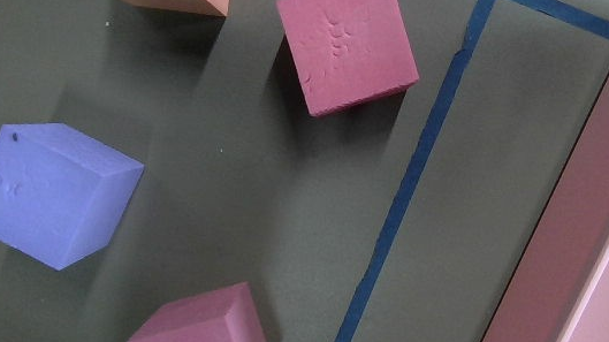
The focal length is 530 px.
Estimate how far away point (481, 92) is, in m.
0.329
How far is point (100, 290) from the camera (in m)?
0.350
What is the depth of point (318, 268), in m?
0.344
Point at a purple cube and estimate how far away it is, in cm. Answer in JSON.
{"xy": [54, 190], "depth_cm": 28.5}
